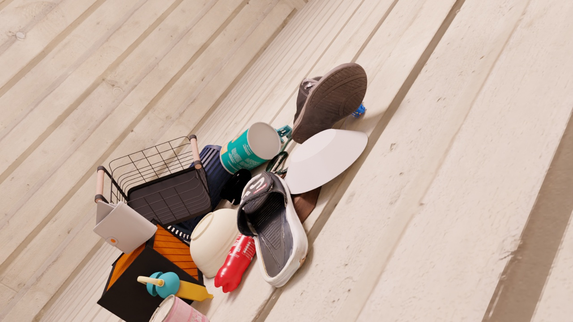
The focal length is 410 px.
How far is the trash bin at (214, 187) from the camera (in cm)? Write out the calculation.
Edges: (221, 146), (181, 239)
True size across the line of sight ≈ 27.5 cm
Size in pixels = √((221 - 181)² + (239 - 146)²) = 101 px
Distance = focal length · true size / size in pixels = 410 · 27.5 / 101 = 111.6 cm
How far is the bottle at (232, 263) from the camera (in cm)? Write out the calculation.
Edges: (252, 237), (222, 291)
True size across the line of sight ≈ 10.7 cm
Size in pixels = √((252 - 222)² + (291 - 237)²) = 62 px
Distance = focal length · true size / size in pixels = 410 · 10.7 / 62 = 70.8 cm
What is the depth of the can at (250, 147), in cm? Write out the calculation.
Edges: (225, 169), (276, 131)
True size across the line of sight ≈ 16.7 cm
Size in pixels = √((276 - 225)² + (169 - 131)²) = 64 px
Distance = focal length · true size / size in pixels = 410 · 16.7 / 64 = 107.0 cm
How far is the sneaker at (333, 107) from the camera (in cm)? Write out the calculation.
Edges: (294, 116), (367, 78)
True size across the line of sight ≈ 15.9 cm
Size in pixels = √((367 - 294)² + (116 - 78)²) = 82 px
Distance = focal length · true size / size in pixels = 410 · 15.9 / 82 = 79.5 cm
